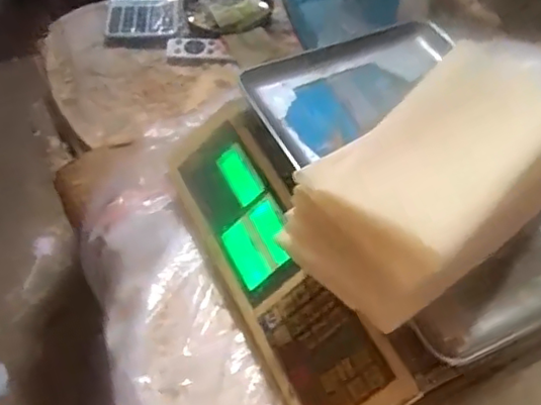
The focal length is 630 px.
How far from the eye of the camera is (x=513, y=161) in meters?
0.486

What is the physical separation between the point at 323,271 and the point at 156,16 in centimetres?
56.3

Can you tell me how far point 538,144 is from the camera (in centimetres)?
49.8

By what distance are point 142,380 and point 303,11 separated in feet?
1.857

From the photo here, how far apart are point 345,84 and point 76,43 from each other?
465 millimetres

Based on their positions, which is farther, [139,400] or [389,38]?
[389,38]

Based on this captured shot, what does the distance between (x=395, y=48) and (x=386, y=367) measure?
335 millimetres

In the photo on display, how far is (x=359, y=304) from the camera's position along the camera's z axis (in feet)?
1.514

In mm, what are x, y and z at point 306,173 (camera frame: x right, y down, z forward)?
(27, -22, 468)

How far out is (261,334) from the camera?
54.0cm

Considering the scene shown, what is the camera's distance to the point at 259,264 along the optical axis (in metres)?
0.566

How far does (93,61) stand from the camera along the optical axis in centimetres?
85.8

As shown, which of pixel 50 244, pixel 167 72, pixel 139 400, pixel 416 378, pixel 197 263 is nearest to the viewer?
pixel 416 378

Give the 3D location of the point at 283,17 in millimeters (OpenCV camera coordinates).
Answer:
(19, -276, 939)

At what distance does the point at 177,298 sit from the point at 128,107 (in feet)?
1.124

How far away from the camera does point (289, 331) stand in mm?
524

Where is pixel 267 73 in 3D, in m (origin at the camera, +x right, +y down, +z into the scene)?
(-0.003, -0.127, 0.617)

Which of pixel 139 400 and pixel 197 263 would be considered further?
pixel 197 263

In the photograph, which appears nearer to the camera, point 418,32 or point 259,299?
point 259,299

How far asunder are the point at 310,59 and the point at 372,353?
0.302 metres

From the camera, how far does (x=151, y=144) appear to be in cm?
71.3

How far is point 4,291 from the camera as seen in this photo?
1143mm

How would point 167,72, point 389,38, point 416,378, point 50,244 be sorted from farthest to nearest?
point 50,244, point 167,72, point 389,38, point 416,378
